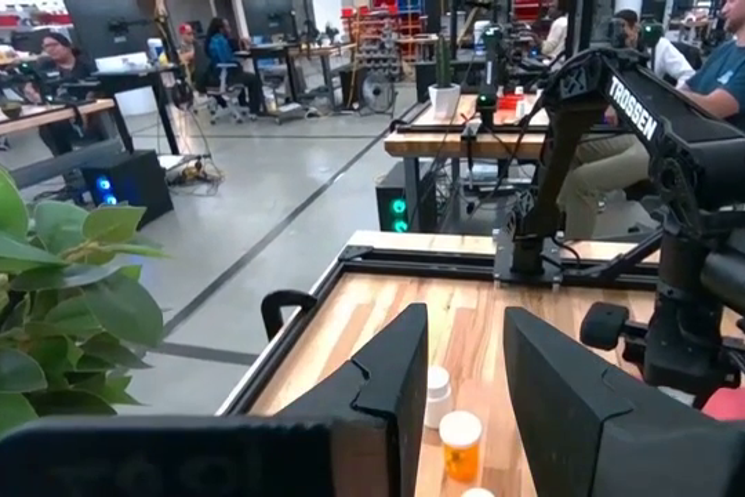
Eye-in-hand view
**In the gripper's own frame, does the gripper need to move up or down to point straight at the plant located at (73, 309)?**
down

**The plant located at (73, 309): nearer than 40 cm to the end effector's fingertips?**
yes

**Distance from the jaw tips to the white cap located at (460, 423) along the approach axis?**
30.0 cm

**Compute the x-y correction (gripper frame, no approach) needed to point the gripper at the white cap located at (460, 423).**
right by 2.1 cm / down by 28.7 cm

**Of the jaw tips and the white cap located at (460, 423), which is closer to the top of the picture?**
the jaw tips

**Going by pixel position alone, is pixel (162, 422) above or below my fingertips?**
below

